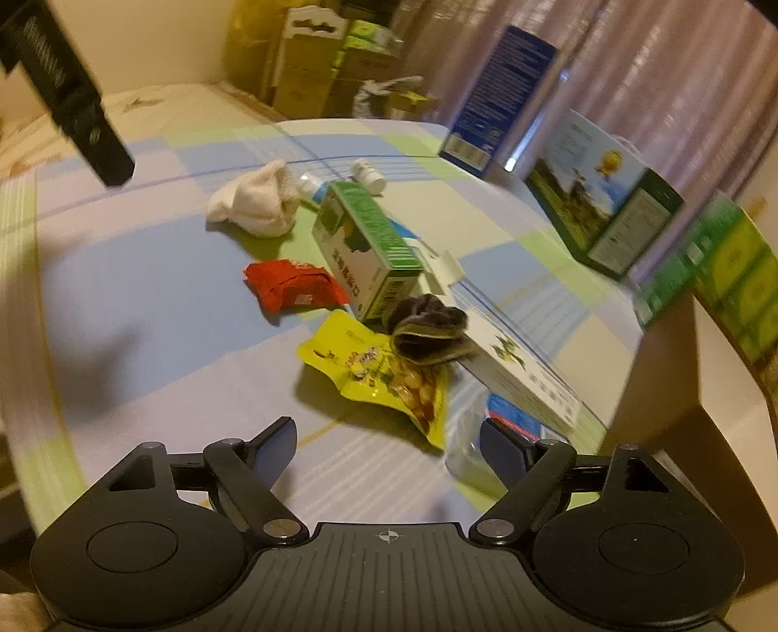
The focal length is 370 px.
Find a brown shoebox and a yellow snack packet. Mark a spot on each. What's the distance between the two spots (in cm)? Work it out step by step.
Brown shoebox: pixel (693, 391), depth ~ 19.5 cm
Yellow snack packet: pixel (355, 356), depth ~ 20.9 cm
Offset in the image plane ~ 24.3 cm
Depth offset = 20.9 - 19.5 = 1.4 cm
Distance = sqrt(offset in the image plane**2 + depth offset**2) = sqrt(24.3**2 + 1.4**2) = 24.3 cm
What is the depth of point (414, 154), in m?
0.53
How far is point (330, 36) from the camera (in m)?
1.14
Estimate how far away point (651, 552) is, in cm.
4.2
